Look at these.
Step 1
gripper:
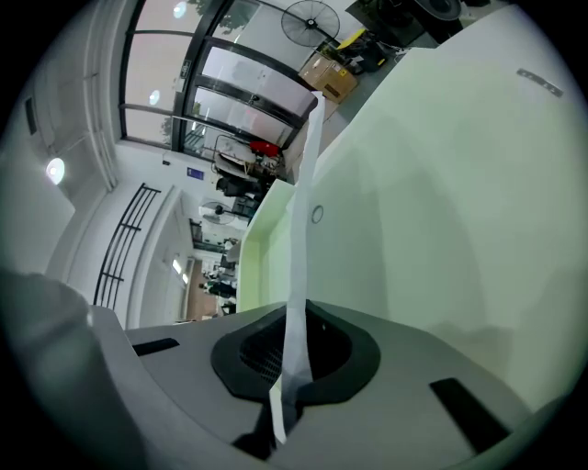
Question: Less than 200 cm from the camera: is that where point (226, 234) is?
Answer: No

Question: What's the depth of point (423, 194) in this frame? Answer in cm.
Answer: 9

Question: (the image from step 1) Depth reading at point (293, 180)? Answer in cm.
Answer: 223

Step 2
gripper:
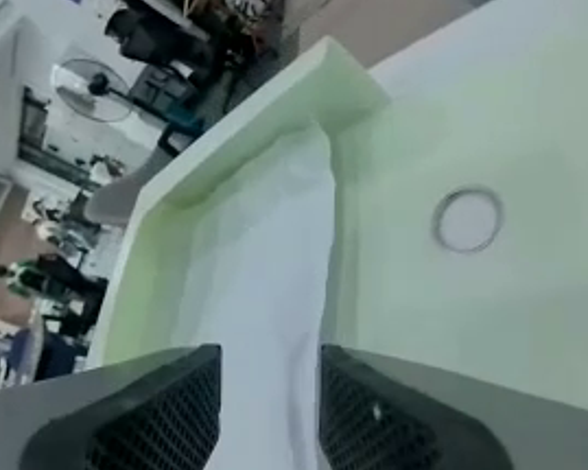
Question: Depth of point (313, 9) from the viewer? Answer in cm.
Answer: 208

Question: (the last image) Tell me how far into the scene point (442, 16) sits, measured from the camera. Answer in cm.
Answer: 118

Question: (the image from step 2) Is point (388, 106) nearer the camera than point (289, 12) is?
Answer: Yes

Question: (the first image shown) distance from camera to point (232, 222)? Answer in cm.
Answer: 399

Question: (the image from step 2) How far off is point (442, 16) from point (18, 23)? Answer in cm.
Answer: 425

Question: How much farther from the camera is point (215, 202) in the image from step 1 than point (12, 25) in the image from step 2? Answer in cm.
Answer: 128

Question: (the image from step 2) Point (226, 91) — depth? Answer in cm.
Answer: 257

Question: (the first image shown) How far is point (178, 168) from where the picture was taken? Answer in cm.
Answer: 259

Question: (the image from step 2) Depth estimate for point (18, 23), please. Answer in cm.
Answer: 253

